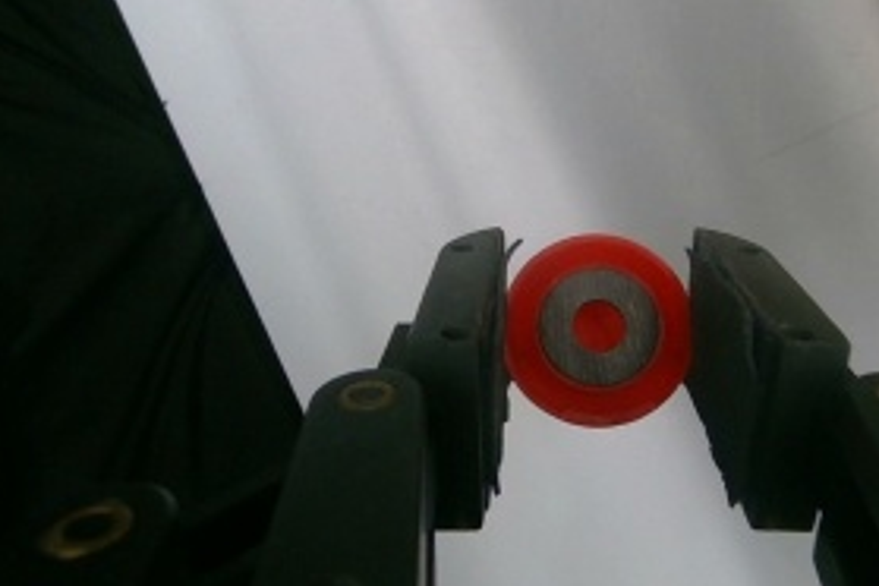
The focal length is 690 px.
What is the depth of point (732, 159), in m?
0.275
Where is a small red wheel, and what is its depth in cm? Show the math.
Location: (597, 354)
Edges: (597, 237), (597, 426)
Span in the image = 426 − 237 = 189 px
Physical span ≈ 2.5 cm
Distance = focal length × physical span ÷ span in the image = 690 × 2.5 ÷ 189 = 9.1 cm
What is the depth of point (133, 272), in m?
0.337
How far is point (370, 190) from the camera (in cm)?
27.6
